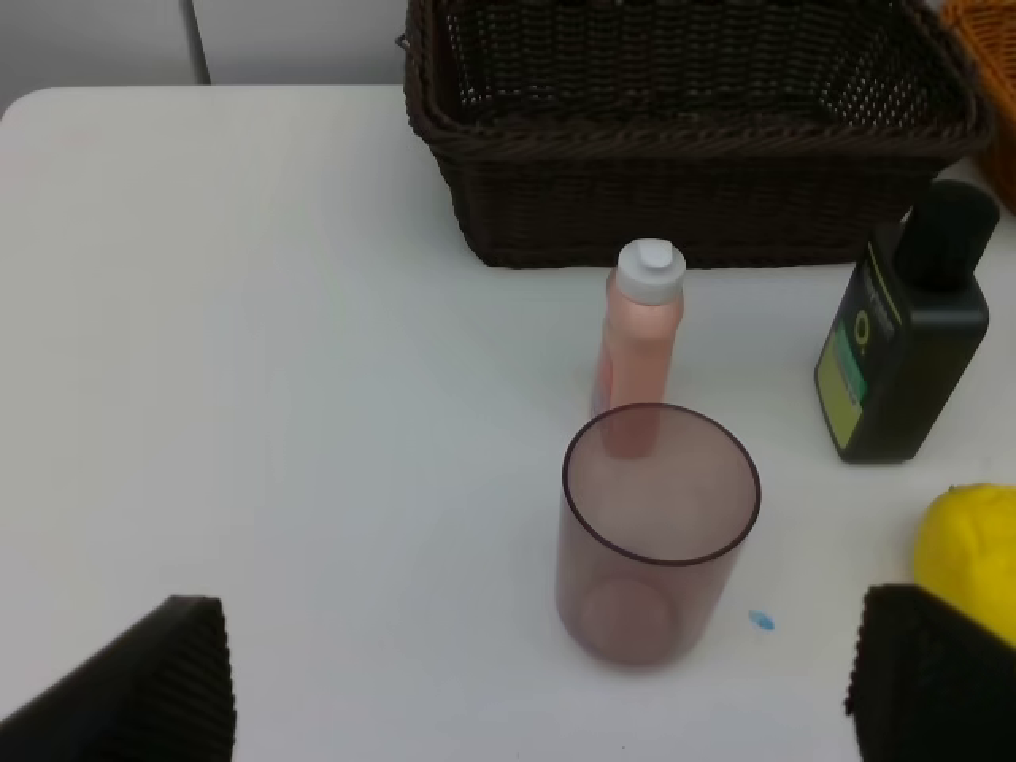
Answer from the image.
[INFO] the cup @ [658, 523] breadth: 2.5 inches
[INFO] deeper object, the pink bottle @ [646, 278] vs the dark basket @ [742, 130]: the dark basket
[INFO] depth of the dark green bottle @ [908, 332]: 15.5 inches
